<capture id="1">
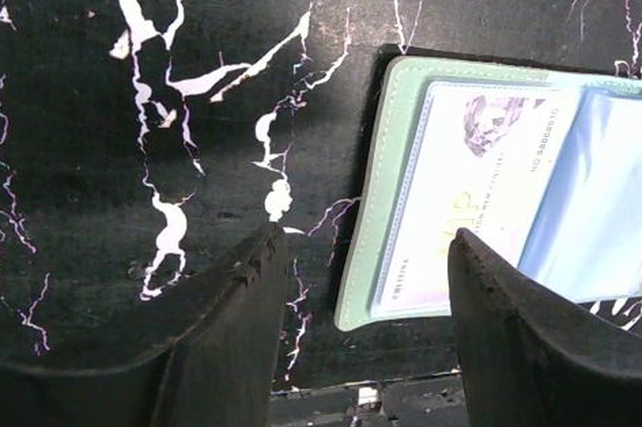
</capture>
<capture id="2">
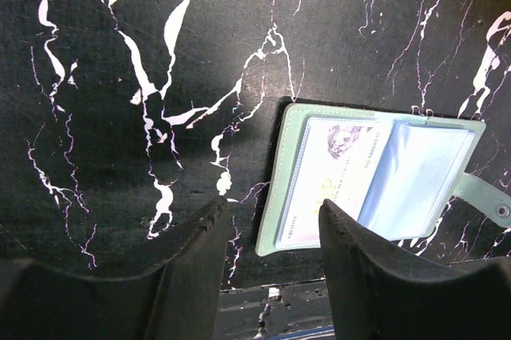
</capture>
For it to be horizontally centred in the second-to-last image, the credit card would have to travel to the left.
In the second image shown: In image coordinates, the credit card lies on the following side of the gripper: right.
